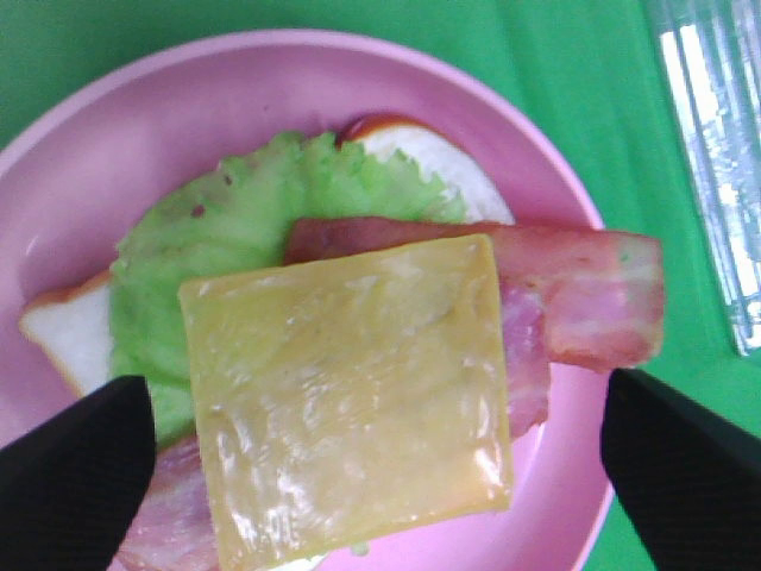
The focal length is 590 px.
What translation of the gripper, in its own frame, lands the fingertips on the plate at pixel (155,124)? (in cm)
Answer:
Roughly 5.8 cm to the left, 5.1 cm up and 5.7 cm forward.
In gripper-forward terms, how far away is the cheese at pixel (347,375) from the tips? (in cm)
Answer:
The cheese at pixel (347,375): 4.0 cm.
